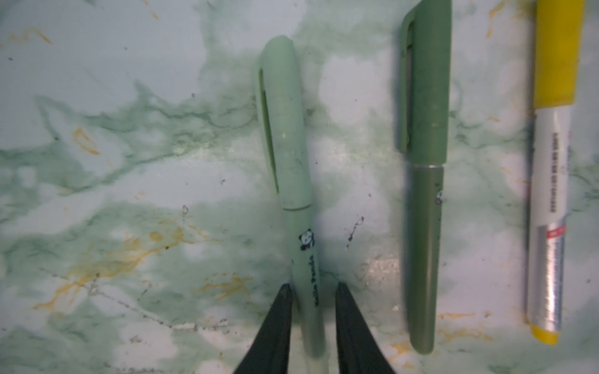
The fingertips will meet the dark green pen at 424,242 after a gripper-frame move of 0.047 m right, 0.025 m up and 0.004 m forward.
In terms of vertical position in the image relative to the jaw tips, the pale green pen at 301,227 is further up.
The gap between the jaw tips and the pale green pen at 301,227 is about 0.035 m.
